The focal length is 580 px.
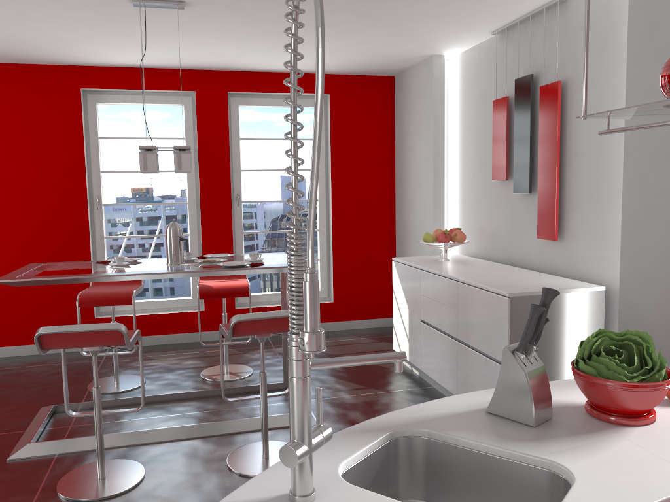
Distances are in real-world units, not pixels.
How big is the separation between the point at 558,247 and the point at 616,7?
1444 millimetres

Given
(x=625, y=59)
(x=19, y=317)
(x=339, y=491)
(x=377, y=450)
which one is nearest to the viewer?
(x=339, y=491)

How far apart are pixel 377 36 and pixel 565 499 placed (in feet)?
12.9

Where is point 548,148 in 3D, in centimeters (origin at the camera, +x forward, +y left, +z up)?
(373, -138, 66)

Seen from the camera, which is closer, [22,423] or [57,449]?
[57,449]

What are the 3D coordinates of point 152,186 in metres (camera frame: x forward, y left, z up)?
(5.56, 1.75, 0.62)

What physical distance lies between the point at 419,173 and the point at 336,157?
92 cm

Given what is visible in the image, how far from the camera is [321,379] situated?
14.7ft

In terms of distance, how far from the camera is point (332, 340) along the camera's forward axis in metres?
5.64

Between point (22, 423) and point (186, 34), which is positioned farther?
point (186, 34)

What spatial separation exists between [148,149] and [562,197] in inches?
102

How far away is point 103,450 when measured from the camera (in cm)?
293

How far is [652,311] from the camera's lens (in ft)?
9.05

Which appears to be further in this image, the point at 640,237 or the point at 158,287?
the point at 158,287

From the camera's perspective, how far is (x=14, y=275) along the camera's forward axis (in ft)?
10.7

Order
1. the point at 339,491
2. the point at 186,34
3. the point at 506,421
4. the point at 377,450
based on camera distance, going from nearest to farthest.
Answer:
the point at 339,491 → the point at 377,450 → the point at 506,421 → the point at 186,34

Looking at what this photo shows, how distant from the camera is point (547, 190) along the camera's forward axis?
3.77m

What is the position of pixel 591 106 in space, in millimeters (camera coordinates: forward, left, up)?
(3418, -1509, 854)

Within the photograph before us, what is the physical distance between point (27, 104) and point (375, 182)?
3.30 metres

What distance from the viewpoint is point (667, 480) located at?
1110 millimetres

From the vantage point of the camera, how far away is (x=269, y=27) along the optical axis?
4.09 meters

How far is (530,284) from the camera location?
11.1 ft

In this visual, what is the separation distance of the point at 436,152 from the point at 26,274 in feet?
11.0
